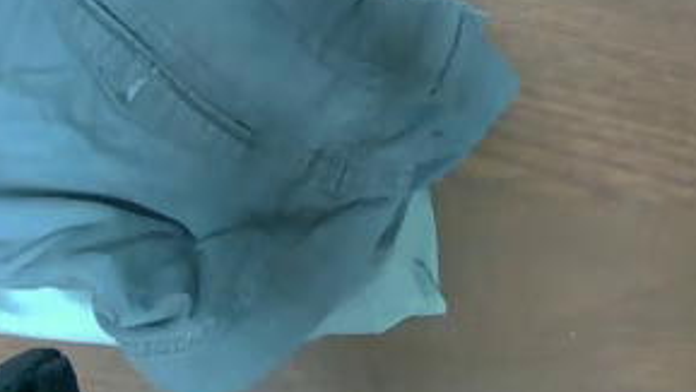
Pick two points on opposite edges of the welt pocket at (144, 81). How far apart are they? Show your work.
Real size ~ 2.9 cm
Edge pixels: (126, 104), (165, 58)
Apparent size = sqrt((165 - 126)**2 + (104 - 58)**2) = 60 px
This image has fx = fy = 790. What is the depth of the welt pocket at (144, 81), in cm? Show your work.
Depth = focal length * real size / apparent size = 790 * 2.9 / 60 = 38.2 cm
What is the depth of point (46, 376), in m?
0.09
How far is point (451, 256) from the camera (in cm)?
44.8
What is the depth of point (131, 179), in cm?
37.3
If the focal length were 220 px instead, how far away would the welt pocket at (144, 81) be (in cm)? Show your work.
Depth = focal length * real size / apparent size = 220 * 2.9 / 60 = 10.6 cm
